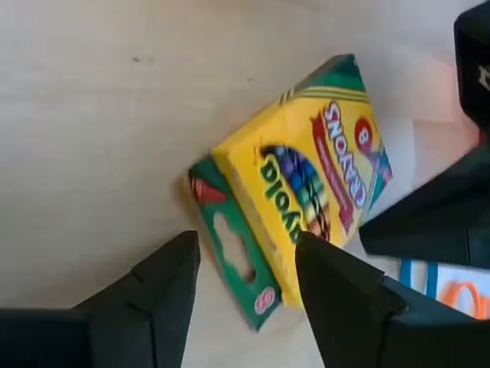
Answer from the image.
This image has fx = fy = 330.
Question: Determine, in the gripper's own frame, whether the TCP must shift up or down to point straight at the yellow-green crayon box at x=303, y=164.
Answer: Up.

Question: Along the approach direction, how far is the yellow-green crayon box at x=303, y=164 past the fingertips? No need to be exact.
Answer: 2 cm.

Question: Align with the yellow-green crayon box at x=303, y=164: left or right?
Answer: Right.

